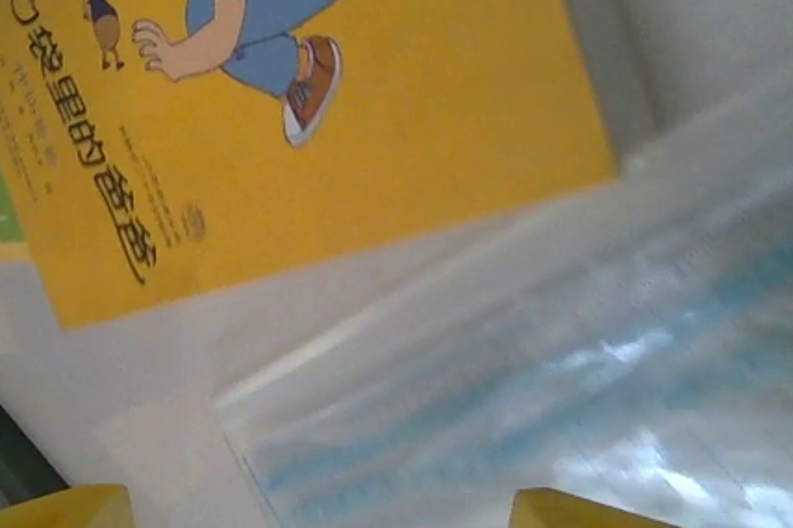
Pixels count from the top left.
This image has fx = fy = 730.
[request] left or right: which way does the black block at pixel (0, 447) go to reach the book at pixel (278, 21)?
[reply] right
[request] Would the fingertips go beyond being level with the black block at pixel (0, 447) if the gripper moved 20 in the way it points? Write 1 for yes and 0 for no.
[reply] 1
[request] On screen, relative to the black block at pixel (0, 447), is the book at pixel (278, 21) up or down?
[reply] up
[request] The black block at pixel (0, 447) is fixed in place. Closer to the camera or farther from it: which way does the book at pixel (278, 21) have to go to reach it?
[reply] farther
